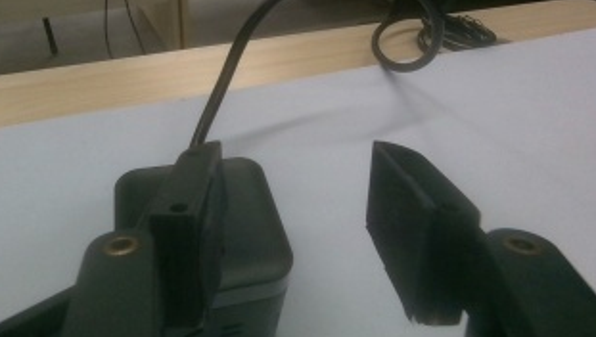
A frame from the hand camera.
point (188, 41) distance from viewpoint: 147.6 centimetres.
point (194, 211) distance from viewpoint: 7.7 centimetres.
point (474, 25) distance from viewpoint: 44.0 centimetres.
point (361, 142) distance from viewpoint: 28.5 centimetres.
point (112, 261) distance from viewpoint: 6.6 centimetres.
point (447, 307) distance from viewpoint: 8.1 centimetres.
